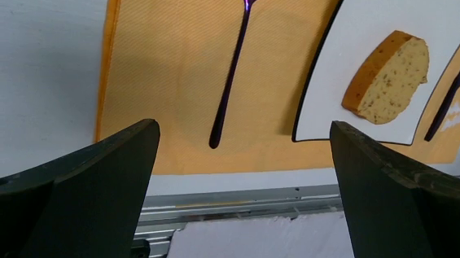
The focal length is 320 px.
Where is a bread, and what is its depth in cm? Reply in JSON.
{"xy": [380, 90], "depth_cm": 36.2}
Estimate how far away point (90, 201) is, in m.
0.088
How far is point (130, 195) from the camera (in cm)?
11.6
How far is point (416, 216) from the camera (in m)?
0.074
